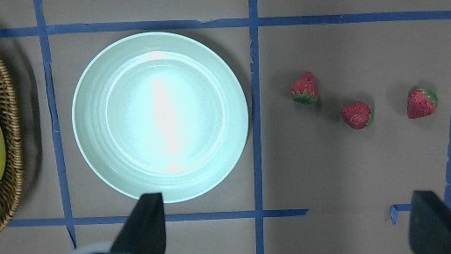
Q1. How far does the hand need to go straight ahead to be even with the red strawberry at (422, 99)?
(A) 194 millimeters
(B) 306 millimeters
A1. B

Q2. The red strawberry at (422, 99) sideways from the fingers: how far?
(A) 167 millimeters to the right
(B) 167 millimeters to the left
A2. A

